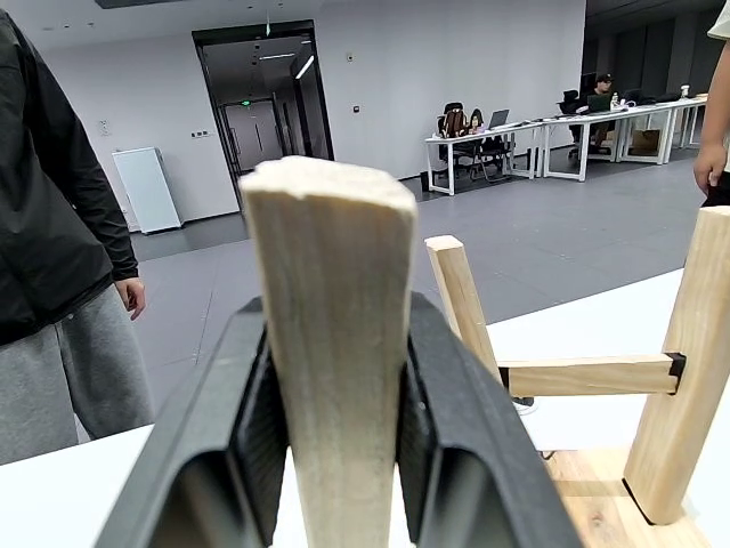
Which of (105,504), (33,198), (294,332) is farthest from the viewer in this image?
(33,198)

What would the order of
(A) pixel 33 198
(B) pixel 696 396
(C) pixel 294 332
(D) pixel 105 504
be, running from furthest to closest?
(A) pixel 33 198 > (D) pixel 105 504 > (B) pixel 696 396 > (C) pixel 294 332

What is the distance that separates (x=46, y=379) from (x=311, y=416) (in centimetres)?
79.7

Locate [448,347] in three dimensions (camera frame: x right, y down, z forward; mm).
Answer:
(16, 11, 64)

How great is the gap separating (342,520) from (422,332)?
0.053 m

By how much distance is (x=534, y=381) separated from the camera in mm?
252

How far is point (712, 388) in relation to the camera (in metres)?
0.219

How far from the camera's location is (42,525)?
351mm

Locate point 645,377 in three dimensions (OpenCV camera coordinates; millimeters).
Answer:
(194, 60, 236)

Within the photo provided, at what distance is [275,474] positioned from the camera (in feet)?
0.228

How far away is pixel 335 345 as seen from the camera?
6.1 cm

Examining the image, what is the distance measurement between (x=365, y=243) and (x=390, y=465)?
50 millimetres

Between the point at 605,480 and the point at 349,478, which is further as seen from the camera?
the point at 605,480

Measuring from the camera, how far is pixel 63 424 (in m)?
0.648

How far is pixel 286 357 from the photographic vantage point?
2.47 inches

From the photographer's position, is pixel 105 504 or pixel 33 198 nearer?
pixel 105 504

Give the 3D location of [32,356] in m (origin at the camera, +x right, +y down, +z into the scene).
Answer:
(-0.573, 0.118, 0.596)

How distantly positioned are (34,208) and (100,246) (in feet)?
0.434

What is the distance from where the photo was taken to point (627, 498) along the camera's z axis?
277 mm

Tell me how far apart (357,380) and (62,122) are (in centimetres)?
90.4

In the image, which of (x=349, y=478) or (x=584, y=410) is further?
(x=584, y=410)

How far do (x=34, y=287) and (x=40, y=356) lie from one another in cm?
12.5

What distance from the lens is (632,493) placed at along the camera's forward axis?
279 millimetres
